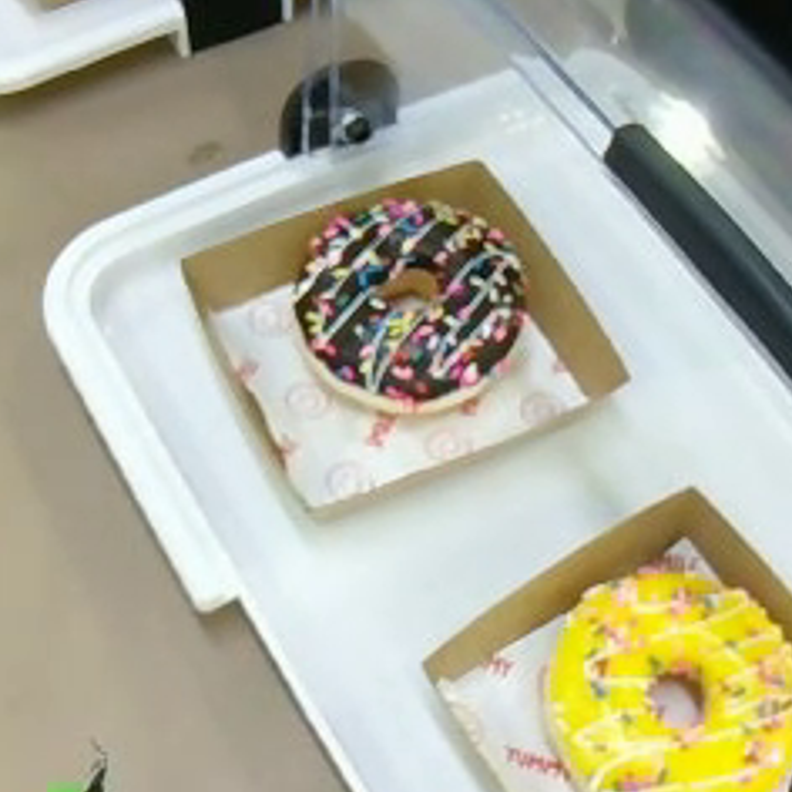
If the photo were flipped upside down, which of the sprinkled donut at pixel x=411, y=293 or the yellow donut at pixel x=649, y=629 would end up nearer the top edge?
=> the yellow donut
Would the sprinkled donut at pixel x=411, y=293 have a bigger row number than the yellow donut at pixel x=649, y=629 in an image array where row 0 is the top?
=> no
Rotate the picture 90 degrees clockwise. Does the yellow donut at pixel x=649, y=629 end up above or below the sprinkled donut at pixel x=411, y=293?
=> below
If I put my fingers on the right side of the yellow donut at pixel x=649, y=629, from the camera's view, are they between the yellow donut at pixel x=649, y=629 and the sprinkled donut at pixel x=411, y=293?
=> no
